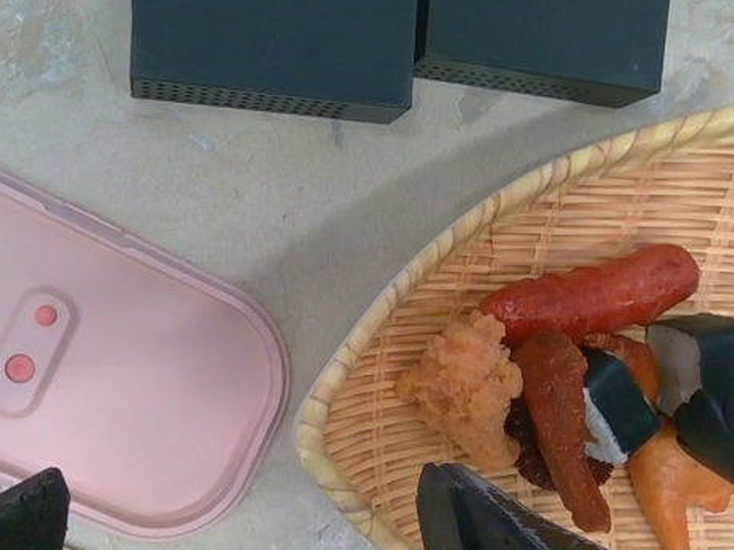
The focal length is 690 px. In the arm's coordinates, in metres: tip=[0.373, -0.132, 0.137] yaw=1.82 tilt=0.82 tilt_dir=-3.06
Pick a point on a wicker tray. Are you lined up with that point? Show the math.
Wicker tray: at (667, 185)
Going straight down, the gripper lands at: (211, 413)
Error right in the picture ≈ 0.176 m
Error up in the picture ≈ 0.091 m
Picture right, in the arm's axes = (cos(yaw), sin(yaw)) = (cos(1.82), sin(1.82)) = (-0.247, 0.969)
Picture up, in the arm's axes = (-sin(yaw), cos(yaw)) = (-0.969, -0.247)
Move = error right × picture right + error up × picture up = 0.176 × (-0.247, 0.969) + 0.091 × (-0.969, -0.247) = (-0.132, 0.148) m
New position = tip + move = (0.373, -0.132) + (-0.132, 0.148) = (0.241, 0.016) m
Distance to move = √((-0.132)² + 0.148²) = 0.198 m
Lined up (within 0.02 m)? 0.198 ≥ 0.02, so no
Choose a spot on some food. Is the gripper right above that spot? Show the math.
Food: at (606, 298)
Going straight down, the gripper lands at: (211, 413)
Error right in the picture ≈ 0.145 m
Error up in the picture ≈ 0.046 m
Picture right, in the arm's axes = (cos(yaw), sin(yaw)) = (cos(1.82), sin(1.82)) = (-0.247, 0.969)
Picture up, in the arm's axes = (-sin(yaw), cos(yaw)) = (-0.969, -0.247)
Move = error right × picture right + error up × picture up = 0.145 × (-0.247, 0.969) + 0.046 × (-0.969, -0.247) = (-0.080, 0.129) m
New position = tip + move = (0.373, -0.132) + (-0.080, 0.129) = (0.293, -0.003) m
Distance to move = √((-0.080)² + 0.129²) = 0.152 m
Lined up (within 0.02 m)? 0.152 ≥ 0.02, so no
